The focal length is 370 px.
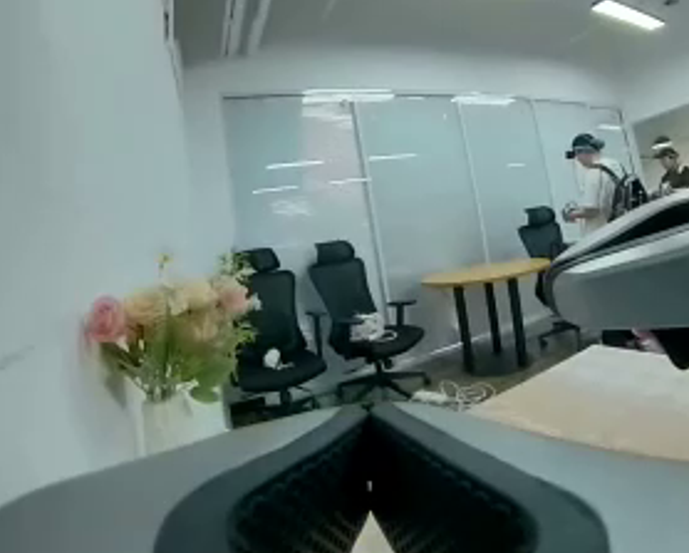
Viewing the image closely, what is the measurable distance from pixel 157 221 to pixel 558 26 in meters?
4.925

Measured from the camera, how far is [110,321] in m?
0.310

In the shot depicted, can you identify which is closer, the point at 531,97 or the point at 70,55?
the point at 70,55

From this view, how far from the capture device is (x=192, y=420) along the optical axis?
0.399 m

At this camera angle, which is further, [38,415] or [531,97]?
[531,97]

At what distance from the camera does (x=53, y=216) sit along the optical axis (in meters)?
0.266

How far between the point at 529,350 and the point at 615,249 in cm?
324.5

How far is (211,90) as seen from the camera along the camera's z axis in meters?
2.554

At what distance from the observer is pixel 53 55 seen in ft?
0.837

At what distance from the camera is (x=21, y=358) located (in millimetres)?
192

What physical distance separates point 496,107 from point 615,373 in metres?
3.532

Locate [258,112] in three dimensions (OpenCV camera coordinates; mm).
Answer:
(-678, -1268, 2705)

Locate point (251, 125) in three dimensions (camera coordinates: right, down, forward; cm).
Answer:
(-72.8, -115.9, 269.4)

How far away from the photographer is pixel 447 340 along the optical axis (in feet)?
10.593

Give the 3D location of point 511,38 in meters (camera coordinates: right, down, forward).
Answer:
(1.897, -2.646, 3.470)

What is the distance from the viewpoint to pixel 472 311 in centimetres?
320.0

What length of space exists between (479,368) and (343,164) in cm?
196.8

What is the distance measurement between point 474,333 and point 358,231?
4.515ft

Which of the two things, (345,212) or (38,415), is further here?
(345,212)

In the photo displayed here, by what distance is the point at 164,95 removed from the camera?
4.209 ft

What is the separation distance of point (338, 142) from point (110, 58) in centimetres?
259.5

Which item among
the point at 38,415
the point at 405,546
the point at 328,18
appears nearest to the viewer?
the point at 405,546

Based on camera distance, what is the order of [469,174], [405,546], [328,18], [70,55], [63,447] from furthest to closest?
[469,174] → [328,18] → [70,55] → [63,447] → [405,546]
